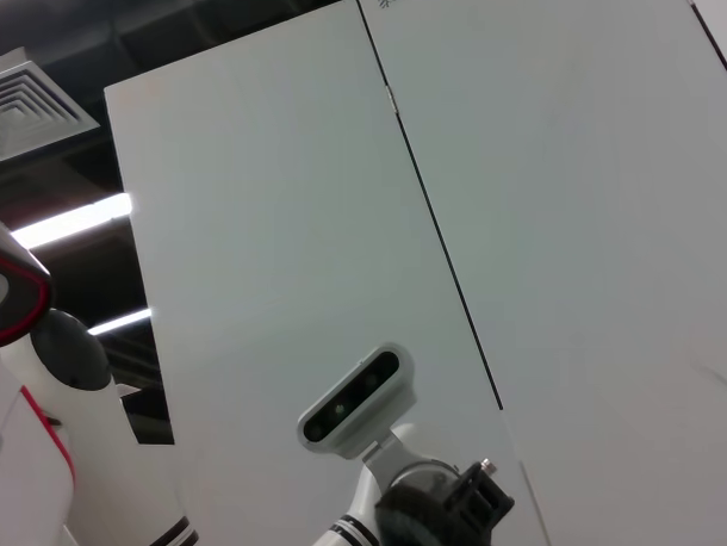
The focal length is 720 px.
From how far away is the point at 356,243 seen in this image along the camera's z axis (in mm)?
902

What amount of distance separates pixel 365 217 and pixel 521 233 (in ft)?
0.635

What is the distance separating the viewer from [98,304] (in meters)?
3.718

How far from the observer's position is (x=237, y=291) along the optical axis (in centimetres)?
91.8

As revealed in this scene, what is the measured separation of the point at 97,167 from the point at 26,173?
254 millimetres

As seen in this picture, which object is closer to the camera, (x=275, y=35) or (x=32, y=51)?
(x=275, y=35)

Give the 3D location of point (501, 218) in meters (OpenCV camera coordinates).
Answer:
(0.167, -0.066, 0.873)

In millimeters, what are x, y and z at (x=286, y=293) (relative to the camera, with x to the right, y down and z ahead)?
(-96, 26, 904)

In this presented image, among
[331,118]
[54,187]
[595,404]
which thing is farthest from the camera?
[54,187]

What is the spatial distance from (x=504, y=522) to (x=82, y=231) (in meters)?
2.810

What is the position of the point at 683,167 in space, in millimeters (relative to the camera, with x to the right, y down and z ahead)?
(373, -123, 844)

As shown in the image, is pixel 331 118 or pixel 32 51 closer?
pixel 331 118

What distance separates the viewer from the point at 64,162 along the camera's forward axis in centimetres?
282.6

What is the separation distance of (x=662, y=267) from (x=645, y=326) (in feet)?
0.232

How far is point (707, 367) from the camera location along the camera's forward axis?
789mm

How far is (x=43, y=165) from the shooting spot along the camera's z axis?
2.806 metres

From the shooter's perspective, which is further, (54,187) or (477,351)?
(54,187)

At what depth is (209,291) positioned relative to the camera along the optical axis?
926mm

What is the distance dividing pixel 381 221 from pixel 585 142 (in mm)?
264

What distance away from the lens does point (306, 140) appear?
0.954 meters

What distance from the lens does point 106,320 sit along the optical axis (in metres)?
3.823

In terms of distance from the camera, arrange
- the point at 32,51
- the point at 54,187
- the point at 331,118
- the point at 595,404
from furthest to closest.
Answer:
the point at 54,187
the point at 32,51
the point at 331,118
the point at 595,404

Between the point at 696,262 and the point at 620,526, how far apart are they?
302 millimetres
